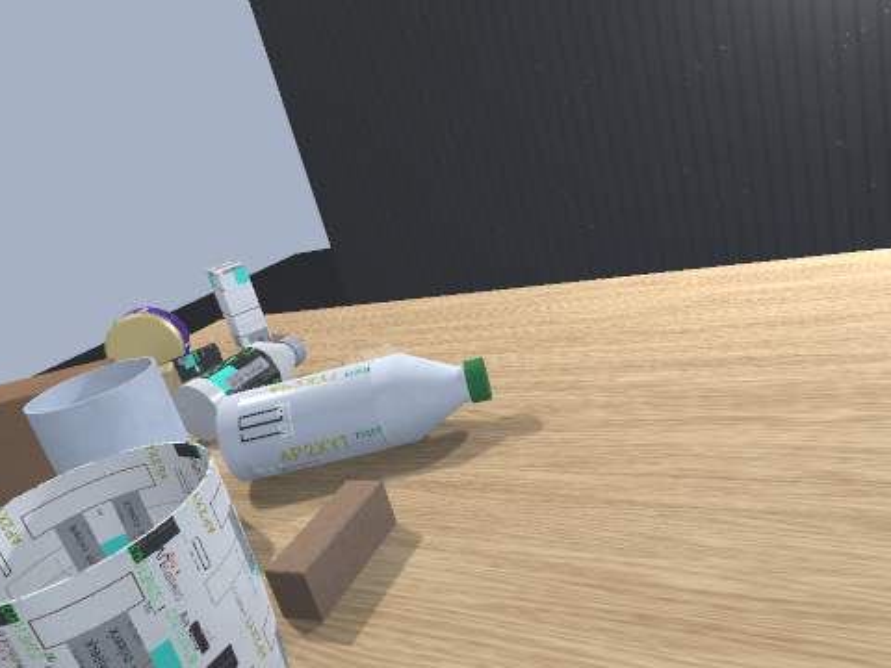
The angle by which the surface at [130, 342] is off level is 90°.
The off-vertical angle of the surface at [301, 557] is 89°.
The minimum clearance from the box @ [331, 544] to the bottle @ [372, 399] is 0.06m.
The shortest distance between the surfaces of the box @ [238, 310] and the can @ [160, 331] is 0.05m.
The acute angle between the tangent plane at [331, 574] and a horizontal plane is 90°.
